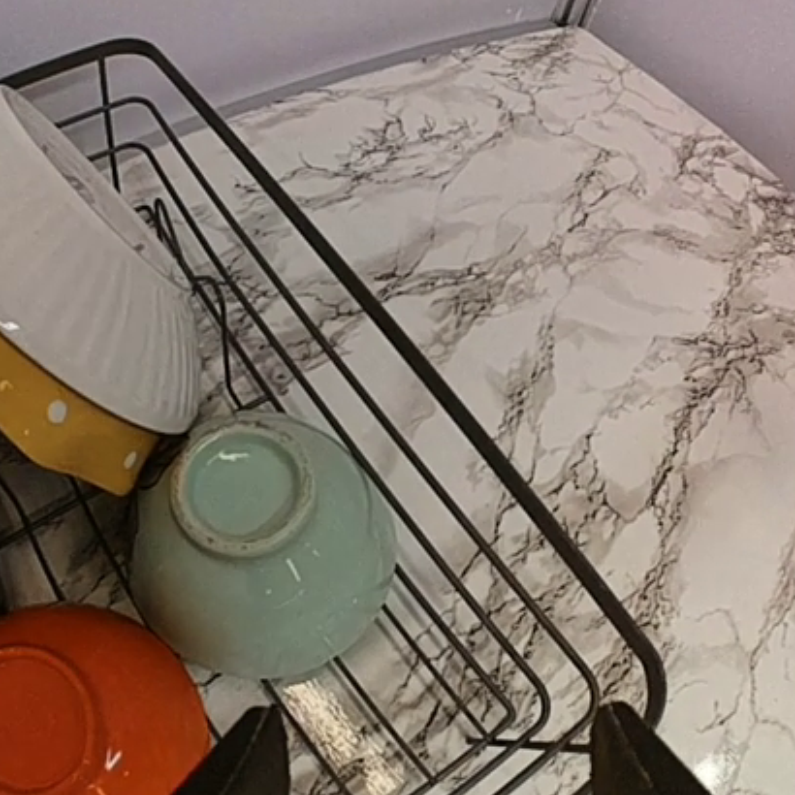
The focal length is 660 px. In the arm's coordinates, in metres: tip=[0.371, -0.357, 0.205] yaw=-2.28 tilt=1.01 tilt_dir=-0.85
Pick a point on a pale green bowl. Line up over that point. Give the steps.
Pale green bowl: at (262, 557)
Going straight down, the gripper lands at: (345, 761)
Gap right in the image: about -0.036 m
Gap up in the image: about 0.067 m
Image right, in the arm's axes = (cos(yaw), sin(yaw)) = (cos(-2.28), sin(-2.28)) = (-0.651, -0.759)
Image up, in the arm's axes = (-sin(yaw), cos(yaw)) = (0.759, -0.651)
Move = gap right * image right + gap up * image up = -0.036 * (-0.651, -0.759) + 0.067 * (0.759, -0.651) = (0.074, -0.016) m
New position = tip + move = (0.371, -0.357) + (0.074, -0.016) = (0.445, -0.373) m
Length of the move = sqrt(0.074^2 + (-0.016)^2) = 0.076 m
Lined up to begin with (within 0.02 m)? 0.076 >= 0.02, so no
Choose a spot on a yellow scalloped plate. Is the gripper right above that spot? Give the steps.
Yellow scalloped plate: at (53, 423)
Going straight down, the gripper lands at: (345, 761)
Gap right in the image: about -0.105 m
Gap up in the image: about 0.085 m
Image right, in the arm's axes = (cos(yaw), sin(yaw)) = (cos(-2.28), sin(-2.28)) = (-0.651, -0.759)
Image up, in the arm's axes = (-sin(yaw), cos(yaw)) = (0.759, -0.651)
Move = gap right * image right + gap up * image up = -0.105 * (-0.651, -0.759) + 0.085 * (0.759, -0.651) = (0.133, 0.024) m
New position = tip + move = (0.371, -0.357) + (0.133, 0.024) = (0.504, -0.333) m
Length of the move = sqrt(0.133^2 + 0.024^2) = 0.135 m
Lined up (within 0.02 m)? 0.135 >= 0.02, so no
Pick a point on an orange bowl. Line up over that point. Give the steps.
Orange bowl: at (68, 724)
Going straight down, the gripper lands at: (345, 761)
Gap right in the image: about -0.099 m
Gap up in the image: about 0.000 m
Image right, in the arm's axes = (cos(yaw), sin(yaw)) = (cos(-2.28), sin(-2.28)) = (-0.651, -0.759)
Image up, in the arm's axes = (-sin(yaw), cos(yaw)) = (0.759, -0.651)
Move = gap right * image right + gap up * image up = -0.099 * (-0.651, -0.759) + 0.000 * (0.759, -0.651) = (0.064, 0.075) m
New position = tip + move = (0.371, -0.357) + (0.064, 0.075) = (0.435, -0.282) m
Length of the move = sqrt(0.064^2 + 0.075^2) = 0.099 m
Lined up to begin with (within 0.02 m)? 0.099 >= 0.02, so no
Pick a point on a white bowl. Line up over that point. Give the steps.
White bowl: at (8, 210)
Going straight down, the gripper lands at: (345, 761)
Gap right in the image: about -0.125 m
Gap up in the image: about 0.131 m
Image right, in the arm's axes = (cos(yaw), sin(yaw)) = (cos(-2.28), sin(-2.28)) = (-0.651, -0.759)
Image up, in the arm's axes = (-sin(yaw), cos(yaw)) = (0.759, -0.651)
Move = gap right * image right + gap up * image up = -0.125 * (-0.651, -0.759) + 0.131 * (0.759, -0.651) = (0.181, 0.010) m
New position = tip + move = (0.371, -0.357) + (0.181, 0.010) = (0.552, -0.347) m
Length of the move = sqrt(0.181^2 + 0.010^2) = 0.181 m
Lined up to begin with (within 0.02 m)? 0.181 >= 0.02, so no
